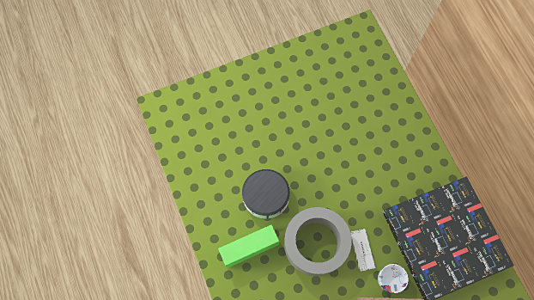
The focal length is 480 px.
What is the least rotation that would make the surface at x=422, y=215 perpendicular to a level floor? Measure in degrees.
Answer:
90
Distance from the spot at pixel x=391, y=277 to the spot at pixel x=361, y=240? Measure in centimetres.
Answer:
8.1
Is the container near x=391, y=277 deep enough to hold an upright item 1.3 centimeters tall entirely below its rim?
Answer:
yep
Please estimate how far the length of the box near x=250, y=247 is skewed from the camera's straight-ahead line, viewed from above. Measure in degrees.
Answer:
69
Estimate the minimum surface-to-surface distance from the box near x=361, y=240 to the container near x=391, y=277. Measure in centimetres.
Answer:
1.0
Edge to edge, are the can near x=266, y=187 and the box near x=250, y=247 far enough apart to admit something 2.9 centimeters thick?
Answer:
nope
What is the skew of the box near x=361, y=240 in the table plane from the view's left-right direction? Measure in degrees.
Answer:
78
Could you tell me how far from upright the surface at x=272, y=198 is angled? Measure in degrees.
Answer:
90
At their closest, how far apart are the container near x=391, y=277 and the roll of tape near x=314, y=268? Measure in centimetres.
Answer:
6.3
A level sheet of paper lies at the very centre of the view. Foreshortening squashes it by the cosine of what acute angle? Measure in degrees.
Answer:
19
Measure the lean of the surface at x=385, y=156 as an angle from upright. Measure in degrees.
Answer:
90
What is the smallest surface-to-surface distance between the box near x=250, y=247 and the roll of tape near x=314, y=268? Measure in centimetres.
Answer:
0.9
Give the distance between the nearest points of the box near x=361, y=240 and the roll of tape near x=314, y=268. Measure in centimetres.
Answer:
0.7
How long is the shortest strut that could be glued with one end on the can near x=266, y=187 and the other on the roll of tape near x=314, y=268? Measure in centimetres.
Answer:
2.6
